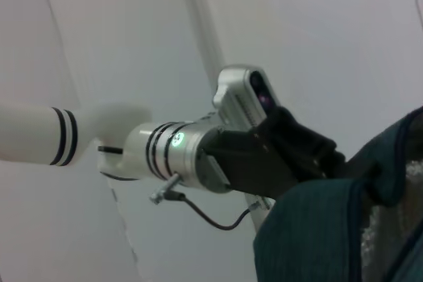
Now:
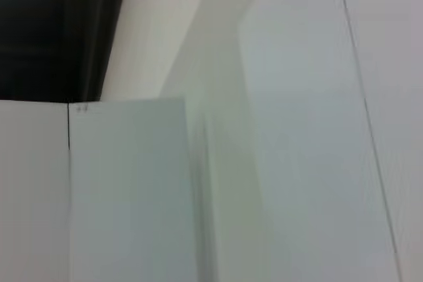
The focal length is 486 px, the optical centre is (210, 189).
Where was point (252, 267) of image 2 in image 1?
[260, 44]
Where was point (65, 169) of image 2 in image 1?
out of view
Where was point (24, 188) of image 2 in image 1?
[7, 16]
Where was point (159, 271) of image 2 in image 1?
[167, 75]
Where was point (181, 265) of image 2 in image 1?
[188, 64]
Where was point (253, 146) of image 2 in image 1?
out of view
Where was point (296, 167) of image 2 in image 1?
out of view
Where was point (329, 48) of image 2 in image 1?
out of view
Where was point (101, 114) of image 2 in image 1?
out of view
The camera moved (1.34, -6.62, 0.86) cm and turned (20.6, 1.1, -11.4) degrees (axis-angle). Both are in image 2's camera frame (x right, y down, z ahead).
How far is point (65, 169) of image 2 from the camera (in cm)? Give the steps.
Same point in image 1: out of view, so can't triangulate
Estimated depth ≈ 129.5 cm
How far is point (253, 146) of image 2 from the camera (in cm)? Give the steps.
Same point in image 1: out of view, so can't triangulate
Estimated depth ≈ 100.5 cm
